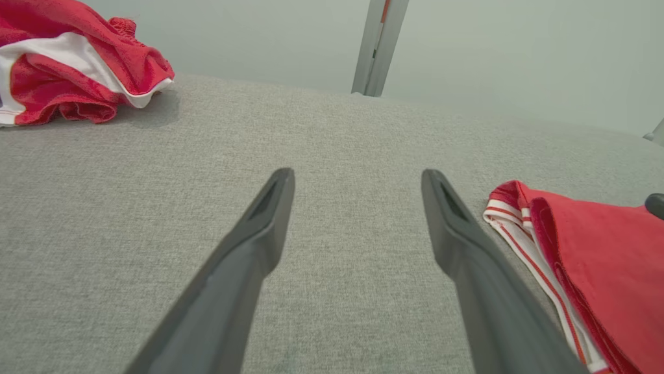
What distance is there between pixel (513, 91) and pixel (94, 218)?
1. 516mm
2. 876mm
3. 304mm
2
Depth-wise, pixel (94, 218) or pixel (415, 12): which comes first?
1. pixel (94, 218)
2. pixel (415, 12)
1
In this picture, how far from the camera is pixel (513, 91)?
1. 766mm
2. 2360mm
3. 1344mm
1
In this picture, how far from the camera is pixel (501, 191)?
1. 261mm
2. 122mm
1
